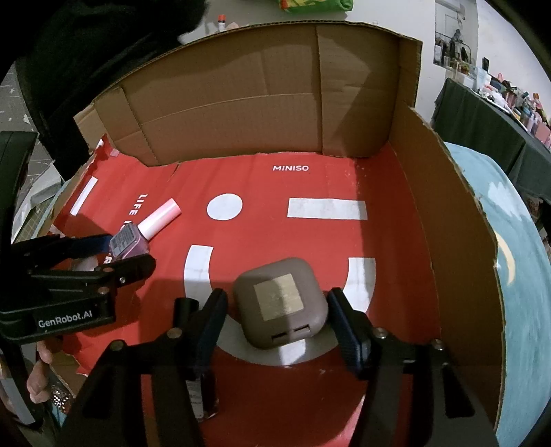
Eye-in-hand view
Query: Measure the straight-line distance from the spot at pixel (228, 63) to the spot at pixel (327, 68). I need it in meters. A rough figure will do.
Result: 0.09 m
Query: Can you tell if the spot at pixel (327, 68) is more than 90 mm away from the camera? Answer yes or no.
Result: Yes
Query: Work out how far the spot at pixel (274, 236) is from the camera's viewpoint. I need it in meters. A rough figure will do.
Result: 0.16 m
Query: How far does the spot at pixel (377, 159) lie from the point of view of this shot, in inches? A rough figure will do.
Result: 7 in
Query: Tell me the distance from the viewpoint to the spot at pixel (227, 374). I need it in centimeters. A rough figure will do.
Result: 10 cm
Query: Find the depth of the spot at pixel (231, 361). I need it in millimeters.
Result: 109 mm
